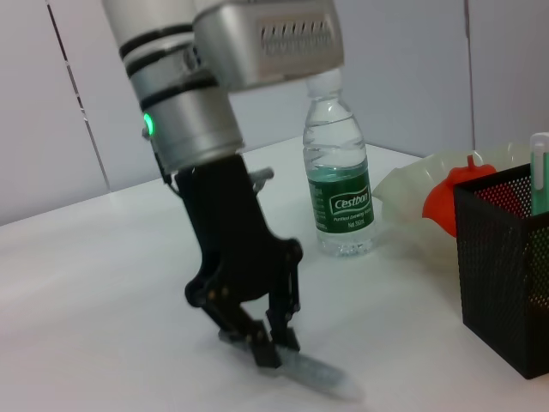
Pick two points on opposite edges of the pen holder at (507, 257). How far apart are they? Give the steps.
Real size ~ 12.5 cm
Edges: (500, 172), (508, 363)
Size in the image = sqrt((508 - 500)**2 + (363 - 172)**2) = 191 px
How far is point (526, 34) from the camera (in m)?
0.533
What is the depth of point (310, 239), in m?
0.574
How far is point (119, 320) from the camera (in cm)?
48.6
